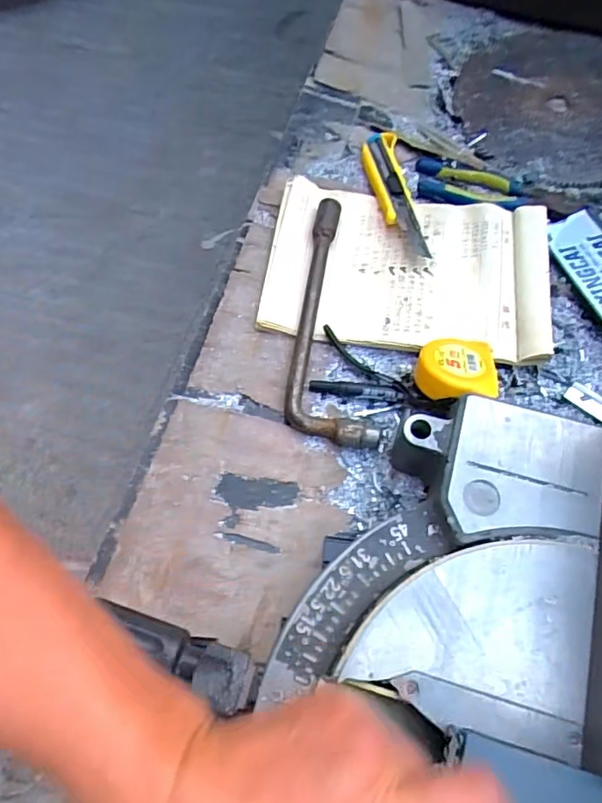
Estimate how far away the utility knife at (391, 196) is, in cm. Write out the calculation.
Edges: (382, 132), (417, 256)
Real span across the line of sight ~ 13.6 cm
Span in the image = sqrt((417 - 382)**2 + (256 - 132)**2) = 129 px
Focal length ~ 560 px
Distance from the camera = focal length * real span / span in the image = 560 * 13.6 / 129 = 59.0 cm
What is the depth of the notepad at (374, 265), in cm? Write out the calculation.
Edges: (269, 252), (550, 289)
Real span across the line of sight ~ 27.8 cm
Span in the image = sqrt((550 - 269)**2 + (289 - 252)**2) = 283 px
Distance from the camera = focal length * real span / span in the image = 560 * 27.8 / 283 = 55.0 cm
